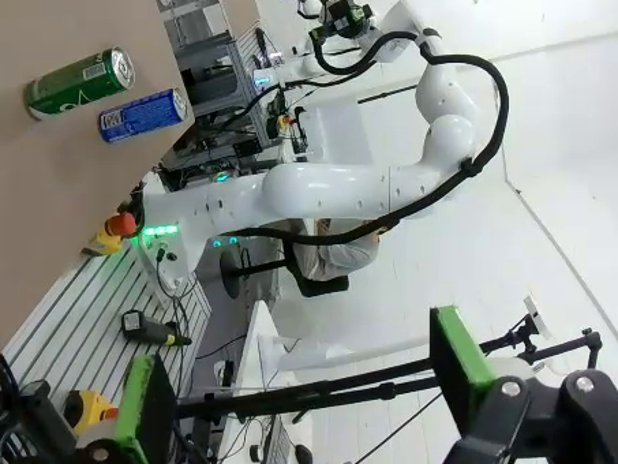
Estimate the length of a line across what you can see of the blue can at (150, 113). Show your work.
Actual span ≈ 13.6 cm
Endpoints: (100, 128), (185, 103)
Apparent span = √((185 - 100)² + (128 - 103)²) = 89 px
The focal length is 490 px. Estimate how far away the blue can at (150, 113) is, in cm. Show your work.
Distance from the camera = focal length · actual span / apparent span = 490 · 13.6 / 89 = 74.9 cm
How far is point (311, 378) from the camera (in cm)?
115.8
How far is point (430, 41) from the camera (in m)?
1.014
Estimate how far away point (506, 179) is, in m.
4.469
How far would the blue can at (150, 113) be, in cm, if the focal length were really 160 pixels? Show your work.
Distance from the camera = focal length · actual span / apparent span = 160 · 13.6 / 89 = 24.4 cm
